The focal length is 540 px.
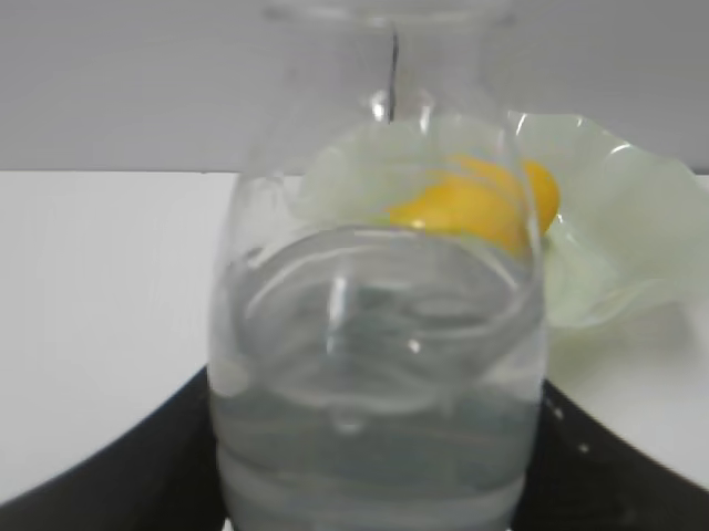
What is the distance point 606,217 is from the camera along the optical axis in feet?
1.05

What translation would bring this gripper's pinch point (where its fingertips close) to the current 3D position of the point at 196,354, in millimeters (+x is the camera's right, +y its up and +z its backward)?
(-74, -14, -126)

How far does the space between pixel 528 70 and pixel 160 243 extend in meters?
0.26

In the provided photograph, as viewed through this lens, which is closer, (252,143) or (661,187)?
(661,187)

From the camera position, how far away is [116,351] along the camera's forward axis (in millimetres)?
247

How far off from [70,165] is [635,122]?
0.40m

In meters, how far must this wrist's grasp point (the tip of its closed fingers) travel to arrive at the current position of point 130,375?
0.15

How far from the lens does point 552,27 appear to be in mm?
349

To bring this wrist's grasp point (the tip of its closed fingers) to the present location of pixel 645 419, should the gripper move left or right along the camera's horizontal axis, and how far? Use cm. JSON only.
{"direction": "right", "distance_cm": 11.5}

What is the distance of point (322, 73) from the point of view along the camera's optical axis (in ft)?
1.22

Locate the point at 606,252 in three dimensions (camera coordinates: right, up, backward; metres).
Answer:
(0.142, -0.004, -0.308)

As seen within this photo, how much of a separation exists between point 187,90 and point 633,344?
0.994 feet

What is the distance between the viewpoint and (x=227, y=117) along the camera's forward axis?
14.80 inches

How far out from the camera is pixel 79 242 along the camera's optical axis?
31.8 cm

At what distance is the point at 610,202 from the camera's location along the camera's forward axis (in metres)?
0.32

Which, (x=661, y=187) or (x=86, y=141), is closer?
(x=661, y=187)

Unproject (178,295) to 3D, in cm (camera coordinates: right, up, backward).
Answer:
(-9.0, -2.6, -28.0)

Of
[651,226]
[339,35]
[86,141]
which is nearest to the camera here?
[651,226]

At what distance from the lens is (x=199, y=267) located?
0.30 meters

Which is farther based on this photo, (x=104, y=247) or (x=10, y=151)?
(x=10, y=151)

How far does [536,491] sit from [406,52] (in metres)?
0.33

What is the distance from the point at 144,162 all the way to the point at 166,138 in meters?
0.03

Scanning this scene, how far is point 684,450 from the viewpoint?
0.21 meters

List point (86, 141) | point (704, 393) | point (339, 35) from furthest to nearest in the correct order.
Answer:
point (86, 141), point (339, 35), point (704, 393)

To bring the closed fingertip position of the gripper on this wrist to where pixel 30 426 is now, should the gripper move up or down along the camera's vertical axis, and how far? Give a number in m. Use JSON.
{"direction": "down", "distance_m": 0.034}

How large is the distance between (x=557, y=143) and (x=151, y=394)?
28.0 centimetres

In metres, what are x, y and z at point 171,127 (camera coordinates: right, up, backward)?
(-0.127, 0.082, -0.379)
